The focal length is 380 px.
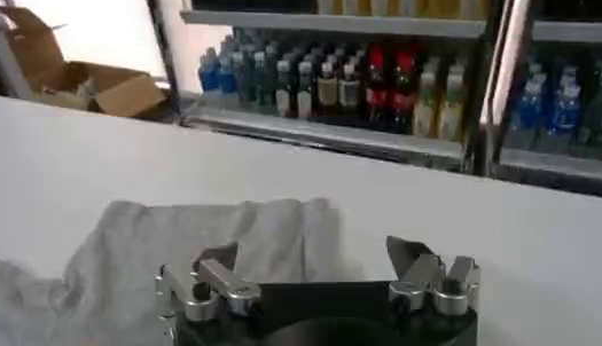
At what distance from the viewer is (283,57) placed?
1213 mm

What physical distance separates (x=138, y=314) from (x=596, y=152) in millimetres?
1104

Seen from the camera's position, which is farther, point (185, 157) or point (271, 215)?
point (185, 157)

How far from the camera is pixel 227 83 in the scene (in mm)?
1269

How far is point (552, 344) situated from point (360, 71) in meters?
0.99

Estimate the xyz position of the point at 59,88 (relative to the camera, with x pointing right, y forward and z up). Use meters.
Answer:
(-1.482, 2.314, 0.515)

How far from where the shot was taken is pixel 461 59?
3.555 feet

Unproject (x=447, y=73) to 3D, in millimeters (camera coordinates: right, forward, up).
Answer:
(409, 1050, 276)

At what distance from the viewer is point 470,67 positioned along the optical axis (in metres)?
1.04

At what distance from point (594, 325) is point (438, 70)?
0.94 m

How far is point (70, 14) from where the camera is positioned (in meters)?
2.24

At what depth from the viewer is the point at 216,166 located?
344 mm

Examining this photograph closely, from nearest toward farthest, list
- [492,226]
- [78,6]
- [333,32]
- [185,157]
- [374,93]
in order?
[492,226] → [185,157] → [374,93] → [333,32] → [78,6]

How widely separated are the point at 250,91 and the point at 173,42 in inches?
41.38

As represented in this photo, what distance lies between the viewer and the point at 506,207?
27.3 centimetres

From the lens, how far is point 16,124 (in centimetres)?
45.1

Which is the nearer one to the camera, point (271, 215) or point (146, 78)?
point (271, 215)

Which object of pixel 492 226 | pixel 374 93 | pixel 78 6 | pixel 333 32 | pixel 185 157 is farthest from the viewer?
pixel 78 6

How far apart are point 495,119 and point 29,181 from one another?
0.91m

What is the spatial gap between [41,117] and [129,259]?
0.31 metres

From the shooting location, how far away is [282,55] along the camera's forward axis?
1.24 meters

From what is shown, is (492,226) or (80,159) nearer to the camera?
(492,226)

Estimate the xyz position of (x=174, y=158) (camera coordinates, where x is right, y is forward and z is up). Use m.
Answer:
(-0.120, 0.361, 0.014)
